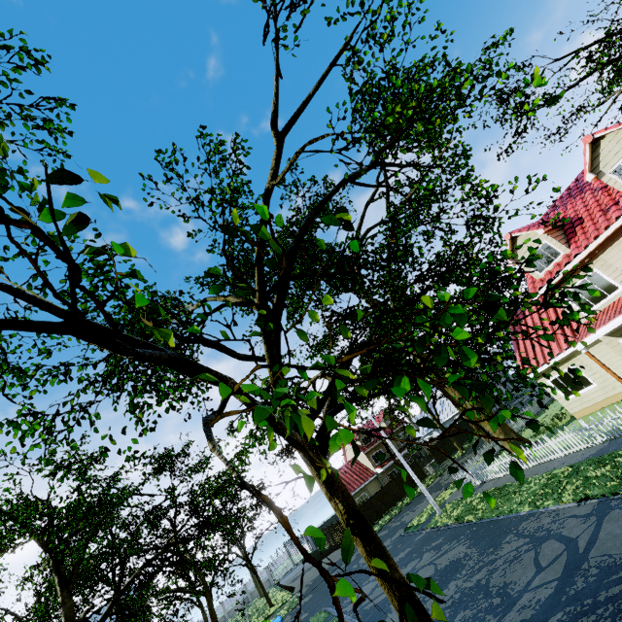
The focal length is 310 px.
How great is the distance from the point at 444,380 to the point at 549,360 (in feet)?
68.8

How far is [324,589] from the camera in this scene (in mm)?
23625

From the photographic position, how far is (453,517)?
1806 centimetres

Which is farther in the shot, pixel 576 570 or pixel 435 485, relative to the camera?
pixel 435 485

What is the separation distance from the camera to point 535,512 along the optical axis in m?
12.4

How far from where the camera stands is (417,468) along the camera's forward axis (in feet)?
124

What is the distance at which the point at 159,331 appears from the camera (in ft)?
4.61

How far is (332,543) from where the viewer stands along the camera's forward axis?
39875 mm

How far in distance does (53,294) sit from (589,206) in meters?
20.3

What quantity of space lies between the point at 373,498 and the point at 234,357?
35.7 m

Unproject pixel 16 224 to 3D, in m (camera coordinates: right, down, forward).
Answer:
(-1.09, -0.32, 1.15)

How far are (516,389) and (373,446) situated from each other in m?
42.6

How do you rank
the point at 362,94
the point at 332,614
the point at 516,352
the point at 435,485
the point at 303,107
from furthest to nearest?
the point at 435,485
the point at 516,352
the point at 332,614
the point at 362,94
the point at 303,107

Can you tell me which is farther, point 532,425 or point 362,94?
point 362,94

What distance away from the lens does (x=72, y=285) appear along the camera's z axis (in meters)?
1.50

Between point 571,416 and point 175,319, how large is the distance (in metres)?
23.5

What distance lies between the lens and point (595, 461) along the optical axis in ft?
40.0

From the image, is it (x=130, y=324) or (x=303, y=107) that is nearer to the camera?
(x=303, y=107)

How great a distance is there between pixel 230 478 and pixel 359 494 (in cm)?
3157

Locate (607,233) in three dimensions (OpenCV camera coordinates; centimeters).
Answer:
(1262, -328, 1322)

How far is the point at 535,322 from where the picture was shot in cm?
1983

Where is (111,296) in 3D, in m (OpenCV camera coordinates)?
(-1.09, -0.08, 1.69)

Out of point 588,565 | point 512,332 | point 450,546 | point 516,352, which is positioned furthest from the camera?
point 516,352
